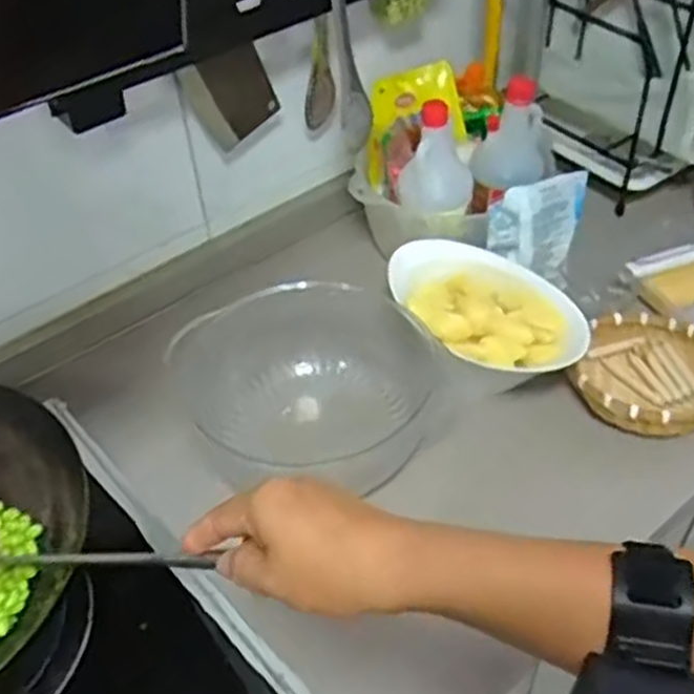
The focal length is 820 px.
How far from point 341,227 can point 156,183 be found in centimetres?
23.9

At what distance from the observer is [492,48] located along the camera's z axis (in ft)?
3.32

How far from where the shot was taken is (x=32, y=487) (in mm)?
685

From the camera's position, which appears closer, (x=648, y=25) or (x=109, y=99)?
(x=109, y=99)

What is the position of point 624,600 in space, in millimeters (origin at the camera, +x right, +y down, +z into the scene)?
(122, 112, 357)

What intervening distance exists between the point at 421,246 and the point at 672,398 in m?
0.31

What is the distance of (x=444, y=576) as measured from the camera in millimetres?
366

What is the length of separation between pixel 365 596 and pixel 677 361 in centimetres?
61.0

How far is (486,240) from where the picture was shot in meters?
0.92

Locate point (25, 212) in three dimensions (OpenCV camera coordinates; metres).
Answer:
(-0.324, -0.135, 0.839)

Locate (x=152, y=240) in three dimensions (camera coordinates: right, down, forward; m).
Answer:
(-0.226, -0.123, 0.964)

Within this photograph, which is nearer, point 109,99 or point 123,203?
point 109,99

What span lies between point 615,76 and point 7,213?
0.86 m

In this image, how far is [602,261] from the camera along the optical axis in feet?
3.56

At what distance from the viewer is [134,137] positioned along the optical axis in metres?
0.88

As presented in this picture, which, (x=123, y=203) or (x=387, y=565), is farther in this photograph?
(x=123, y=203)

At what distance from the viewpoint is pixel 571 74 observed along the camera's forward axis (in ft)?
4.15

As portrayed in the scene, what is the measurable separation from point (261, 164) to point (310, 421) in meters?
0.32

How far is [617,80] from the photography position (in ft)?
3.95

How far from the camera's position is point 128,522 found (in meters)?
0.78

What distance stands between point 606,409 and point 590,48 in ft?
2.13

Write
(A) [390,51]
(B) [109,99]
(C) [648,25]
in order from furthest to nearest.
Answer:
(C) [648,25], (A) [390,51], (B) [109,99]

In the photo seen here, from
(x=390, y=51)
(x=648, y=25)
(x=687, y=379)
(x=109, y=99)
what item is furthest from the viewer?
(x=648, y=25)
